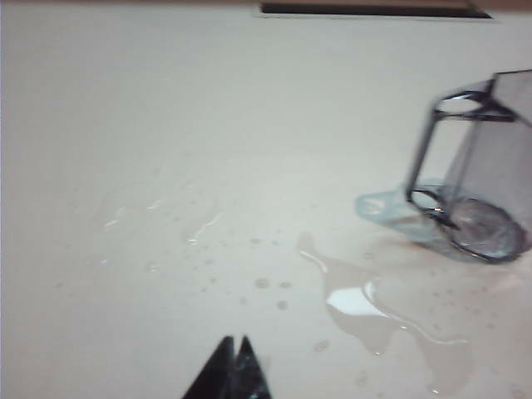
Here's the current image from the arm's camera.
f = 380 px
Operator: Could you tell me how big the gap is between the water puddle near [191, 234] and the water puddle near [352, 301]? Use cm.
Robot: 5.9
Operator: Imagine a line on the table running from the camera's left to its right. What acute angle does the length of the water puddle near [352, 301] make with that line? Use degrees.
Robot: 46
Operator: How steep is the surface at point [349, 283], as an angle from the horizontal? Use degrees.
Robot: 0
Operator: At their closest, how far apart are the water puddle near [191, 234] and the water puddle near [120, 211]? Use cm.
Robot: 3.1
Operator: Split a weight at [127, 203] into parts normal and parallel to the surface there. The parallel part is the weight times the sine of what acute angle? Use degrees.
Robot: 0
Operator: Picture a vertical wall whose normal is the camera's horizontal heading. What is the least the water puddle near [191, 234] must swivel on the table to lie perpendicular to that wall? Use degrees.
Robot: 28
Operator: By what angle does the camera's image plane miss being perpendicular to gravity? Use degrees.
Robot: 46
